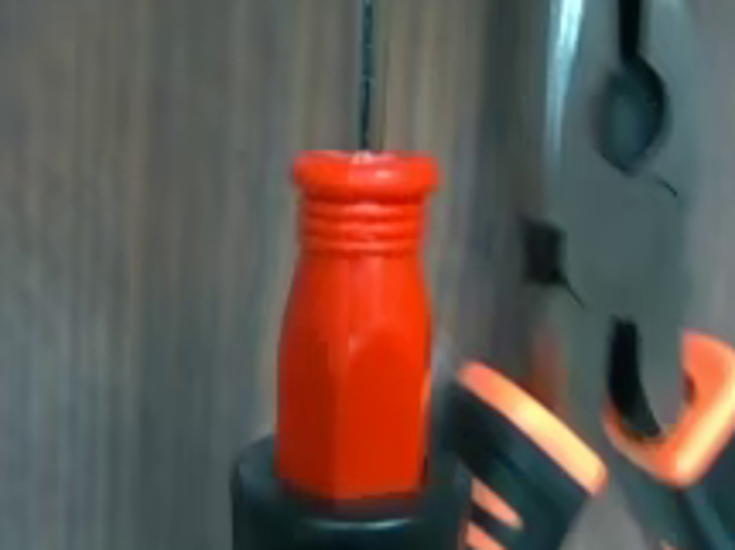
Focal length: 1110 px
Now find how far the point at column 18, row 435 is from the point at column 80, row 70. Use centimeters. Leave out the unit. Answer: 4.1
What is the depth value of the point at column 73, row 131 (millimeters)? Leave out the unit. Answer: 118
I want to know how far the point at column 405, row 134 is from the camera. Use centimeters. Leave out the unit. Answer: 13.1
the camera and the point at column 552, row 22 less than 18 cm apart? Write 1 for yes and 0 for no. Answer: 1
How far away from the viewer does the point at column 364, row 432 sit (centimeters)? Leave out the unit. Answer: 7.7
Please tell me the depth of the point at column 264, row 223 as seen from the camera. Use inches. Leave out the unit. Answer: 5.0
